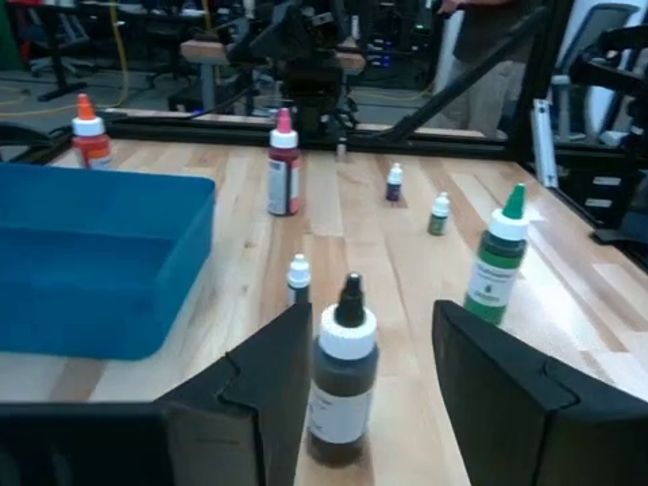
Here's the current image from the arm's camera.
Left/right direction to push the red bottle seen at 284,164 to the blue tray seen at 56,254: left.
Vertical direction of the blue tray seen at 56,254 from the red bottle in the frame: down
